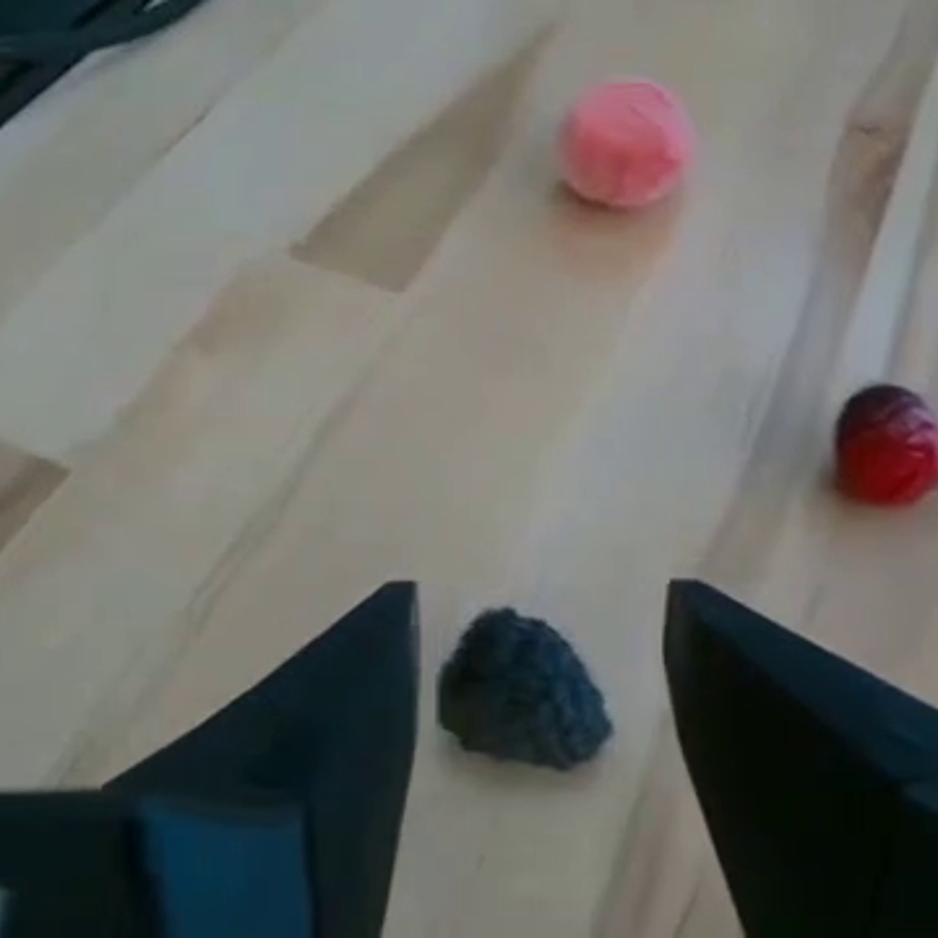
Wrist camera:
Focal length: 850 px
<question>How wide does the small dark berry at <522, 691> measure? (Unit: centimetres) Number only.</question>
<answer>2.6</answer>
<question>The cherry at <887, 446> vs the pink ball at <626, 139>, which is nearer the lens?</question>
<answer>cherry</answer>
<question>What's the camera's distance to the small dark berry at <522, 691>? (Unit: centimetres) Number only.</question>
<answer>12.5</answer>
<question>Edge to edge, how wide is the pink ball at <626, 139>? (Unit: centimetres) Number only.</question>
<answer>2.9</answer>
